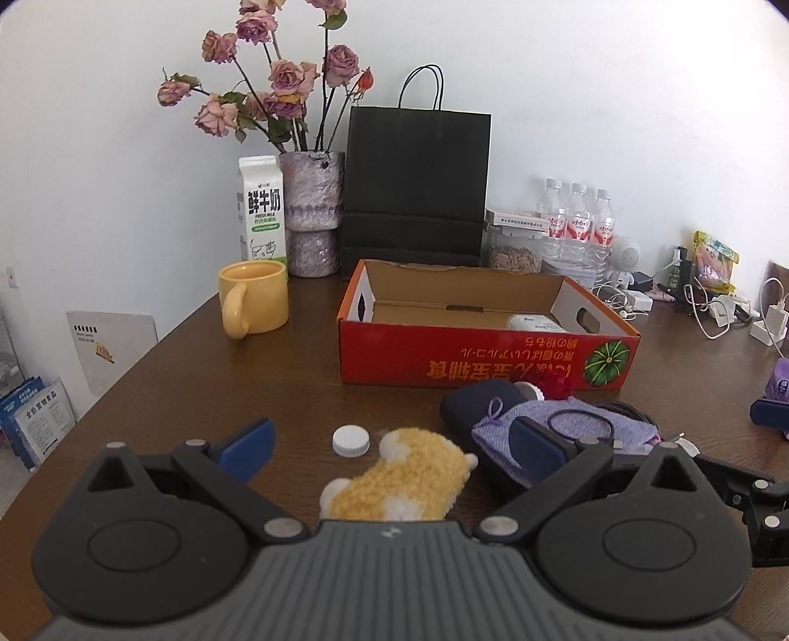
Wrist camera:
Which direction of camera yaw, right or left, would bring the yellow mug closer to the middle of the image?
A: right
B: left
B
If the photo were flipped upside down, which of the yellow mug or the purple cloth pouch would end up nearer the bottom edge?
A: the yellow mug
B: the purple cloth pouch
A
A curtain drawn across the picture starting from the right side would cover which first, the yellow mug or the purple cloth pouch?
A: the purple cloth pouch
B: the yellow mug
A
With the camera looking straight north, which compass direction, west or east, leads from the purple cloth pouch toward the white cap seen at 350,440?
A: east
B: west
B
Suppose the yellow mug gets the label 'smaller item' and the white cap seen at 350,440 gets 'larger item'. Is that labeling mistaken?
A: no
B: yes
B
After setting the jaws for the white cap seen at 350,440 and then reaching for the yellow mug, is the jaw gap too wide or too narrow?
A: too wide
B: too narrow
B
